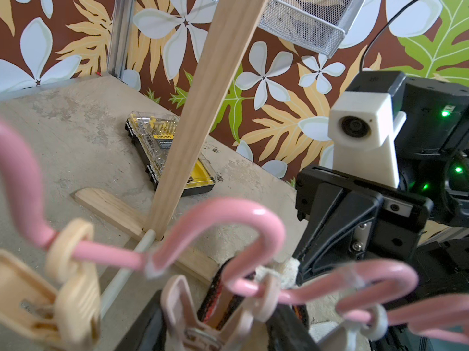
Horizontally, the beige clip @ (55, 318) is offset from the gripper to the left.
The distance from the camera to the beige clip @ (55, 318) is 6.7 centimetres.
